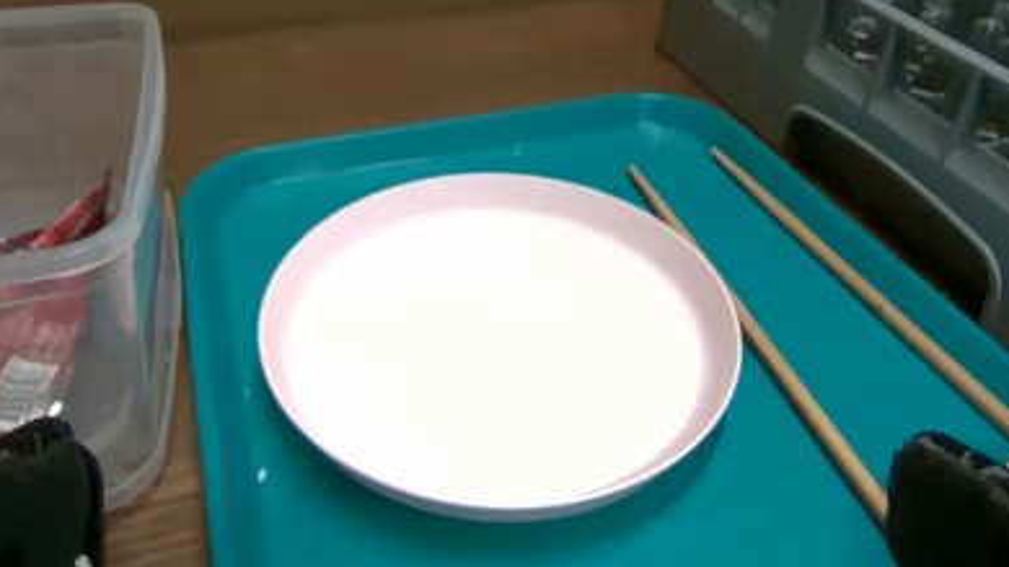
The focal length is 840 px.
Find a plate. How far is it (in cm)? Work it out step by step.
Pixel: (503, 343)
Endpoints: (260, 346), (741, 346)
Span in pixels = 741 - 260 = 481 px
Real span ≈ 18.4 cm
Distance from the camera = focal length * real span / span in pixels = 840 * 18.4 / 481 = 32.1 cm
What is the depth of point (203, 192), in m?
0.408
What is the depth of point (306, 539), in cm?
26.9
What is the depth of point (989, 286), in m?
0.362
